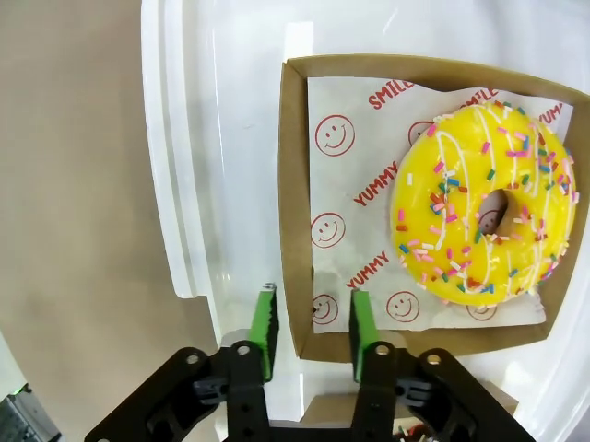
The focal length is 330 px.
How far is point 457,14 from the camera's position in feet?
0.389

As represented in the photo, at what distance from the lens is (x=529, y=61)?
0.400ft

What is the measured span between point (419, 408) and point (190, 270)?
0.375 ft

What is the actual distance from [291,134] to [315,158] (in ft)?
0.070

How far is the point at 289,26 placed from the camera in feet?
0.420

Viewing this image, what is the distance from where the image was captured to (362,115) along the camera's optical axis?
137 millimetres

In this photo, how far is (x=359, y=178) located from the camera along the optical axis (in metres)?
0.149

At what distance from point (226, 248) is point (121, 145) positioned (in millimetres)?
81

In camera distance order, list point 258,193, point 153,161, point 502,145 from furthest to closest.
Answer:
point 258,193 → point 153,161 → point 502,145

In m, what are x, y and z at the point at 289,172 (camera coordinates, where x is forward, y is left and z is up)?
(0.133, 0.003, 0.022)

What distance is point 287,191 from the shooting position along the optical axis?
13.4cm

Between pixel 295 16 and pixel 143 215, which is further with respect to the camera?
pixel 143 215

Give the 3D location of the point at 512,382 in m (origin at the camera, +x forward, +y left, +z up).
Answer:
(0.189, -0.157, -0.112)

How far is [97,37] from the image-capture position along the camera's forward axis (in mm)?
140

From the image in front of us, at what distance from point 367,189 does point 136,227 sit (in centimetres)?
12.7

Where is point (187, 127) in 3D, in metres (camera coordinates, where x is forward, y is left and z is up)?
(0.133, 0.046, 0.043)

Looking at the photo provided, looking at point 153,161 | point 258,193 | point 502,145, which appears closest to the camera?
point 502,145

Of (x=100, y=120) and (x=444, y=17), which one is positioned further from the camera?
(x=100, y=120)

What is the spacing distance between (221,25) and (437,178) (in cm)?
11.3

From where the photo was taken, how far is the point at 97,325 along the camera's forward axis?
20.6 cm

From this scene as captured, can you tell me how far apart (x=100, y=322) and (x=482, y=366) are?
265 mm

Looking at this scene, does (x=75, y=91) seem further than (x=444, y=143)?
Yes

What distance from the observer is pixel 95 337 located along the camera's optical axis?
0.211 metres
